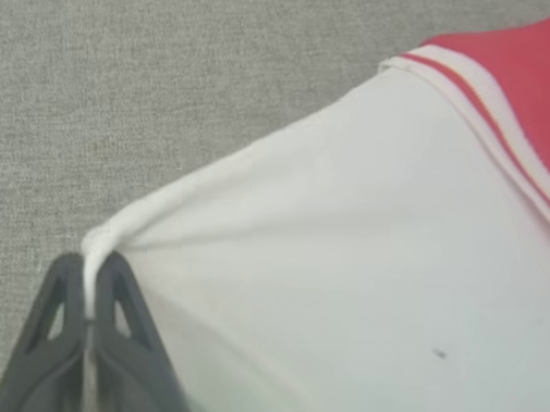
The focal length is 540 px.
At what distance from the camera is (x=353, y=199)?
162mm

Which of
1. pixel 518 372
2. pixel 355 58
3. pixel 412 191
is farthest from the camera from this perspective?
pixel 355 58

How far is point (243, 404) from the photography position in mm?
130

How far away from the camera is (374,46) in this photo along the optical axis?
0.680 ft

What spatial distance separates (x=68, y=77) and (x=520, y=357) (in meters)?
0.16

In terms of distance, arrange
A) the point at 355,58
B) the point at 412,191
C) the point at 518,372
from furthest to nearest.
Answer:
the point at 355,58
the point at 412,191
the point at 518,372

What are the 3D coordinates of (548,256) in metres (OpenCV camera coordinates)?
(0.069, 0.014, 0.164)

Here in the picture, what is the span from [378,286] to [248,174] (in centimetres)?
4.6

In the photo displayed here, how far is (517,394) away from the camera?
14.4 cm

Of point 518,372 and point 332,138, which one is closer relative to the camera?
point 518,372

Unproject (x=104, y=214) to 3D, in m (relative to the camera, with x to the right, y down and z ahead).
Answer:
(-0.049, 0.002, 0.152)

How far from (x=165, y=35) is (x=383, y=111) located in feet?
0.26

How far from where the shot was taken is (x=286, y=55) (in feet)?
0.65

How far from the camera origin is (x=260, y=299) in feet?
0.46

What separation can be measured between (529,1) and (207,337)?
0.603 feet

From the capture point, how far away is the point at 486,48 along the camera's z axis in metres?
0.21

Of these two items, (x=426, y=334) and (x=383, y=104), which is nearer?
(x=426, y=334)

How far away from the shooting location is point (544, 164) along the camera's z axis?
179mm

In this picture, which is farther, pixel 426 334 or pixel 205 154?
pixel 205 154

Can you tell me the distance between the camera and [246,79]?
19.0 centimetres

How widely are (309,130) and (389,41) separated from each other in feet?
0.19

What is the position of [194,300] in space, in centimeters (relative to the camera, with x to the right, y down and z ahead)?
(-2.0, 2.4, 13.7)

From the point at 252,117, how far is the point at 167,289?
0.07m
